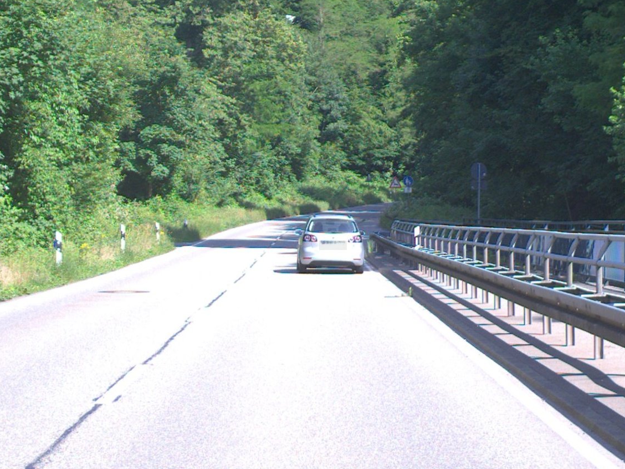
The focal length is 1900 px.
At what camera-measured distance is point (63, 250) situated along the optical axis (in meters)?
48.1

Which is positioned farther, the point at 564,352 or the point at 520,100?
the point at 520,100

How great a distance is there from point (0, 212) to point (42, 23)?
26.0ft

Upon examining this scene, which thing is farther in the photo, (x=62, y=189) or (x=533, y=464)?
(x=62, y=189)

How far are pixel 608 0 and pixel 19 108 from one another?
23.7m

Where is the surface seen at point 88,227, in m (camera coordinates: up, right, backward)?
(0.21, -6.15, -52.29)

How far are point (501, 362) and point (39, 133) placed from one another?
28969 mm

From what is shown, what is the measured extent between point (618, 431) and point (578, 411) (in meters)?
1.94

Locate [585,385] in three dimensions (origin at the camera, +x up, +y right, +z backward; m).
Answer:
(-1.29, 2.36, -16.39)

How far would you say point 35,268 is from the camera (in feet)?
127

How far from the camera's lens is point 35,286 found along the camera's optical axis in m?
36.2

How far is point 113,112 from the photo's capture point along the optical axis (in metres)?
59.5

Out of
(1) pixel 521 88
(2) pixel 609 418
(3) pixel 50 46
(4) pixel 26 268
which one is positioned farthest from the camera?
(1) pixel 521 88

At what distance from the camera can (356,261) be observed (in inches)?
1927

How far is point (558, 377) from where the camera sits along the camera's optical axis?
56.1 ft

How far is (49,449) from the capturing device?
12.5 metres

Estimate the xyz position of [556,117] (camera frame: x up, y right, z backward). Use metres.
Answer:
(4.47, 9.40, -73.17)

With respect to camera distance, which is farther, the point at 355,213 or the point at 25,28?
the point at 355,213

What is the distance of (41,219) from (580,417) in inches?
1249

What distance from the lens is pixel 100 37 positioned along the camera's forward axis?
5451cm

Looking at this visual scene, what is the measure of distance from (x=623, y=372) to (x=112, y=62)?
130ft

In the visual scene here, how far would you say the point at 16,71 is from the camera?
43.3m

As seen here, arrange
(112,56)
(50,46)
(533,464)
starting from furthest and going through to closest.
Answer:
(112,56), (50,46), (533,464)
